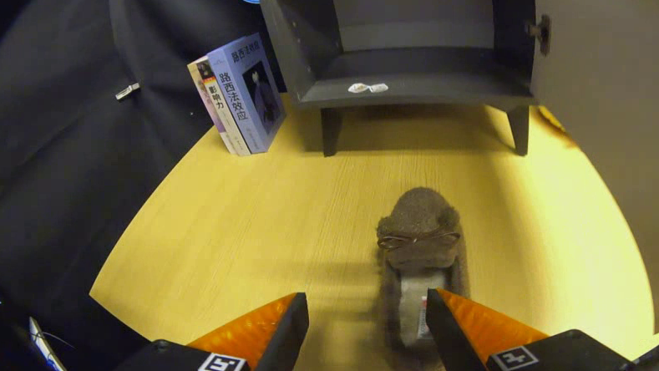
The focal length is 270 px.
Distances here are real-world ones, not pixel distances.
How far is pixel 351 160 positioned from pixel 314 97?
0.461ft

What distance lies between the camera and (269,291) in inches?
12.22

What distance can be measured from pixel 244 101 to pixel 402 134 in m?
0.306

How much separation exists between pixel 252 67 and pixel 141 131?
0.638m

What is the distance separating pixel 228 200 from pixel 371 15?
0.549m

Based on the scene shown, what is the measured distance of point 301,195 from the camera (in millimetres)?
432

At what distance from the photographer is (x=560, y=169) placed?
323 millimetres

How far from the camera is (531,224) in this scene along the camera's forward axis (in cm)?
27.8

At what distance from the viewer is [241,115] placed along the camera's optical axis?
49.4 centimetres

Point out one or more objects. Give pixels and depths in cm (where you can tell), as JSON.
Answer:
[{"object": "brown fuzzy slipper", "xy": [418, 239]}, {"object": "grey shoe cabinet", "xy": [409, 88], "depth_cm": 35.8}]

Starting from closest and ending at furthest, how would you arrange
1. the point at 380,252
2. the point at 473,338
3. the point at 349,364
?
the point at 473,338, the point at 349,364, the point at 380,252

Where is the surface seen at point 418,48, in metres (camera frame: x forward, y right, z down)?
(0.524, 0.192, -0.356)

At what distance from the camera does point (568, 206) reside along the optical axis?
272 millimetres

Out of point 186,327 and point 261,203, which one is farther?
point 261,203

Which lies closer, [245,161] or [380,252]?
[380,252]

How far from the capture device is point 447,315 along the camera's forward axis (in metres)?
0.111

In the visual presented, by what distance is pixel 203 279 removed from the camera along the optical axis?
0.343m

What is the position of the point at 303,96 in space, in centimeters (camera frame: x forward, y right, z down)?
(40.4, -4.3, -15.7)
